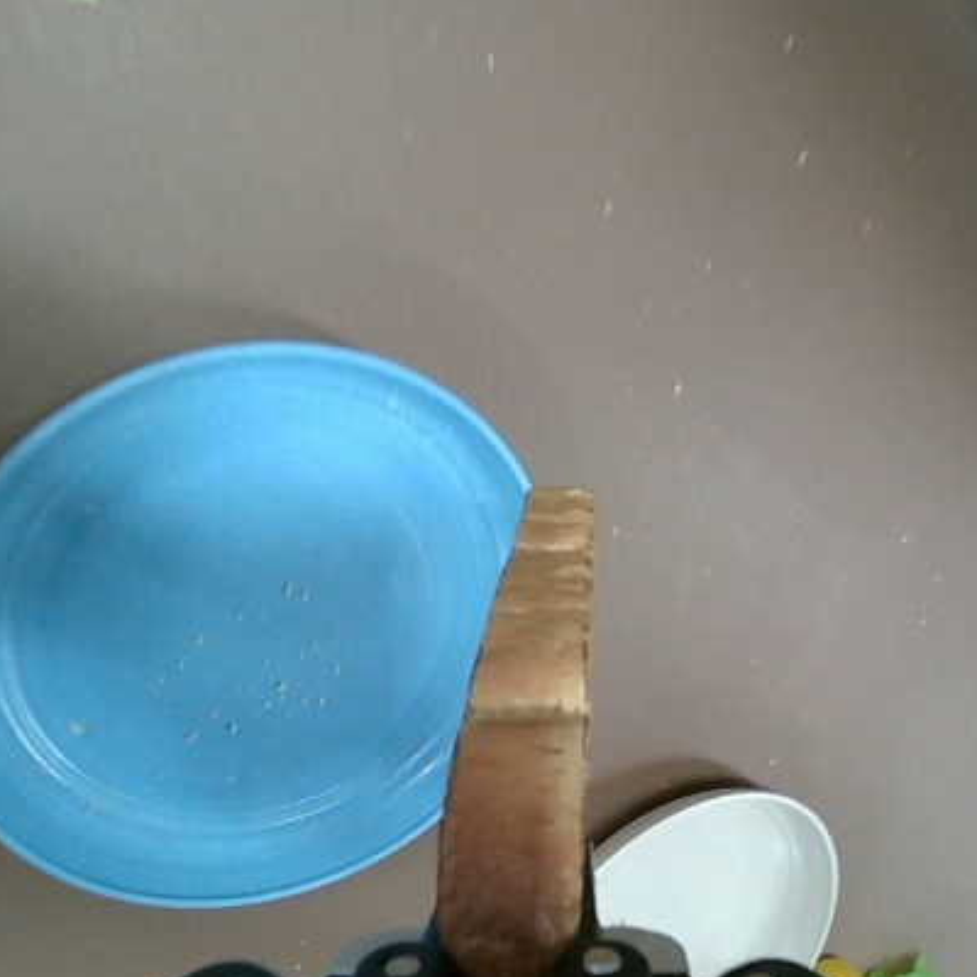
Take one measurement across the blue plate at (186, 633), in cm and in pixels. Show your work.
True size ≈ 19.1 cm
Edges: (128, 900), (279, 343)
Apparent size = √((279 − 128)² + (900 − 343)²) = 577 px
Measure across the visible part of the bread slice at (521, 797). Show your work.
True size ≈ 1.8 cm
Edges: (447, 795), (584, 800)
Apparent size = √((584 − 447)² + (800 − 795)²) = 137 px
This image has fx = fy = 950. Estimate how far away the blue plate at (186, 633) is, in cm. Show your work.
Distance = focal length × true size ÷ apparent size = 950 × 19.1 ÷ 577 = 31.4 cm
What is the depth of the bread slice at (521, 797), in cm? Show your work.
Distance = focal length × true size ÷ apparent size = 950 × 1.8 ÷ 137 = 12.5 cm
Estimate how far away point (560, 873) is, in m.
0.12
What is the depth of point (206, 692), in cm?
31.9
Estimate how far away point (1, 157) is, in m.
0.25
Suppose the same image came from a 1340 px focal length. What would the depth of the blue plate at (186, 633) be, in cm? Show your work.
Distance = focal length × true size ÷ apparent size = 1340 × 19.1 ÷ 577 = 44.4 cm
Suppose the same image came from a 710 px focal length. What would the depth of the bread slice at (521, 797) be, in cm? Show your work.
Distance = focal length × true size ÷ apparent size = 710 × 1.8 ÷ 137 = 9.3 cm
